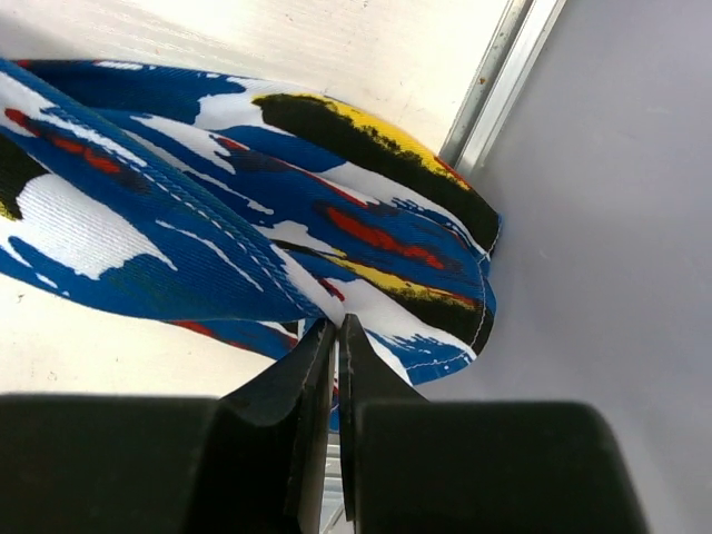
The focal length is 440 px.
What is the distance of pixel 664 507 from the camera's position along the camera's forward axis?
0.458ft

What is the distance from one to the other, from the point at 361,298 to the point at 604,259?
0.10m

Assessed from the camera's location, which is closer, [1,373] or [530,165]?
[530,165]

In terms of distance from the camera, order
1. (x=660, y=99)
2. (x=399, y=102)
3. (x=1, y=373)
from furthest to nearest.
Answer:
(x=1, y=373) > (x=399, y=102) > (x=660, y=99)

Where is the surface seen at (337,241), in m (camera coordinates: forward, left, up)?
(0.193, 0.008, 0.014)

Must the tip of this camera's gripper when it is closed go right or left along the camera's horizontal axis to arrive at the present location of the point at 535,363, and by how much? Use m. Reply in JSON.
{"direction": "right", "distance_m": 0.088}

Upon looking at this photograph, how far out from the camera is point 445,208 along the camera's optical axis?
206 mm

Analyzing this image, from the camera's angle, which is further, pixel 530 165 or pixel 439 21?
pixel 530 165

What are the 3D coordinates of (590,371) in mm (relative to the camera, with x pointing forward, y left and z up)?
(172, -93, -39)

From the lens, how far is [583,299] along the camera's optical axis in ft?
0.58

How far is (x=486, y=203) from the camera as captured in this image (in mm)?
226

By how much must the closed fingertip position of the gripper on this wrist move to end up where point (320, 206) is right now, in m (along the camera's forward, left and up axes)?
(0.038, 0.009, 0.045)

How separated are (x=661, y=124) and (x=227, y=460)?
0.18 meters

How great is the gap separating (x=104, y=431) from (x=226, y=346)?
9.40 inches

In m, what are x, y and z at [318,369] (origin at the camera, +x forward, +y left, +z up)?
(0.093, 0.008, -0.020)

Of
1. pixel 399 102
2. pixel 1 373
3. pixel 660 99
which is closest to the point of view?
pixel 660 99

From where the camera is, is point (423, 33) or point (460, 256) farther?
point (460, 256)

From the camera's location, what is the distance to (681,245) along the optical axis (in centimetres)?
14.5

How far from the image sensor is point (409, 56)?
0.576ft

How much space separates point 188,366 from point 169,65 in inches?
6.84

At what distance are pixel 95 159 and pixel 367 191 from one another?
0.10m

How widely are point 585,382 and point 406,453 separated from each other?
0.17 m

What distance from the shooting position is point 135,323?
9.51 inches

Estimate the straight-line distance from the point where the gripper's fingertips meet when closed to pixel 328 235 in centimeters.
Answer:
5.4

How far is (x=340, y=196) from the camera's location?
188mm

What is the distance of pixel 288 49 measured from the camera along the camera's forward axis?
0.17 meters

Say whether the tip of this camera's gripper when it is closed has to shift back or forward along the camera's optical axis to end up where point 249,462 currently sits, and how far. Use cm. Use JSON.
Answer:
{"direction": "back", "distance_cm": 10.6}
